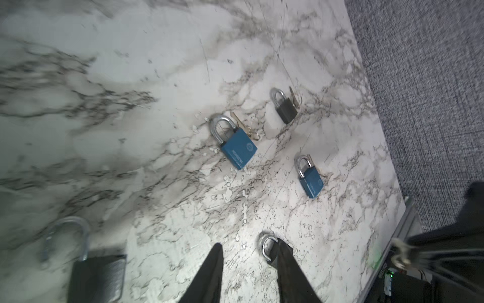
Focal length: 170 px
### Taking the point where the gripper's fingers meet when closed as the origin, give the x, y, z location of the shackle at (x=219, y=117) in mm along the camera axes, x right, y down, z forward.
(-35, -93, 107)

